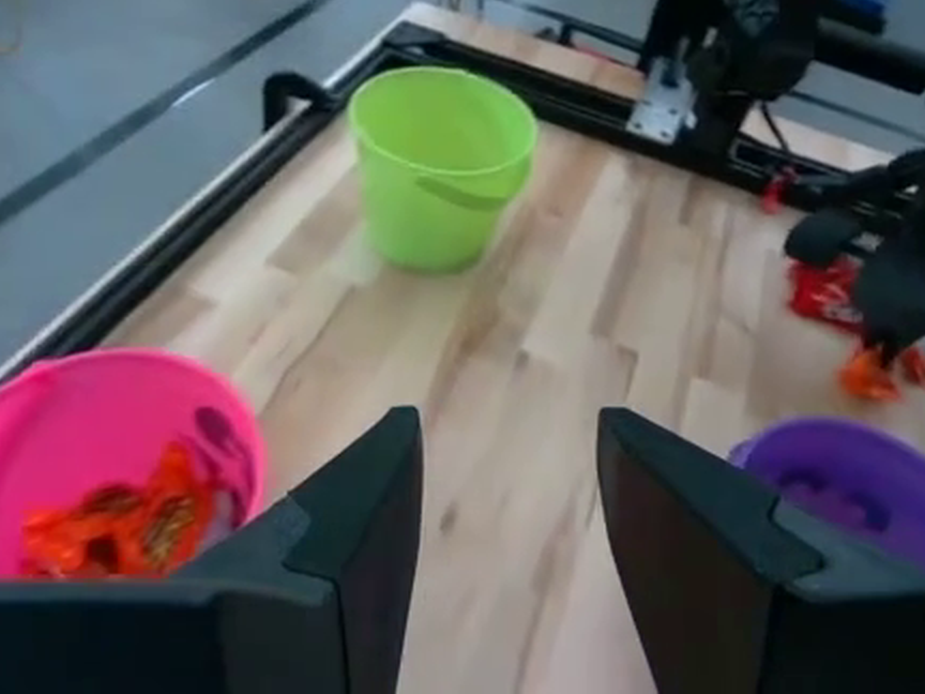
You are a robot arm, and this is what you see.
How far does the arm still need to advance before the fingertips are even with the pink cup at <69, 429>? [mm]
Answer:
223 millimeters
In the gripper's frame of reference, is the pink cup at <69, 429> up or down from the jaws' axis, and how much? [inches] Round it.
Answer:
5 inches down
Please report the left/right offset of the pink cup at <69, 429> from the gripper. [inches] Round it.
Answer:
8 inches left
